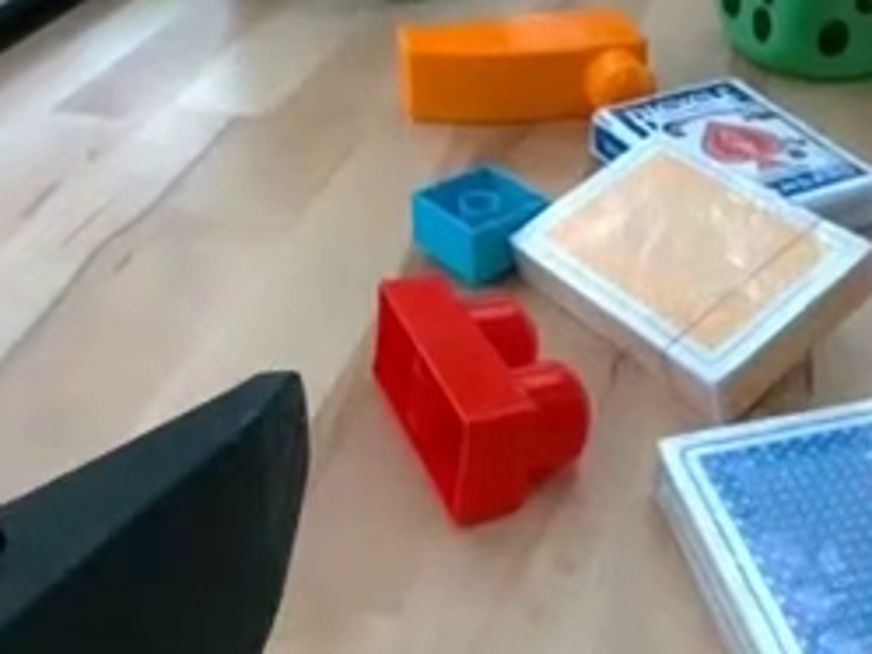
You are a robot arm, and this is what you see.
Operator: Is the orange block seen at (530, 68) thinner than 0.02 metres in width? Return JSON.
Robot: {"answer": false}
Operator: Is the width of the red block seen at (492, 410) small enough for fingers that open to 0.1 metres? Return JSON.
Robot: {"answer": true}
Operator: To be at the orange block seen at (530, 68), must the red block seen at (492, 410) go farther from the camera or closer to it? Return JSON.
Robot: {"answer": "farther"}
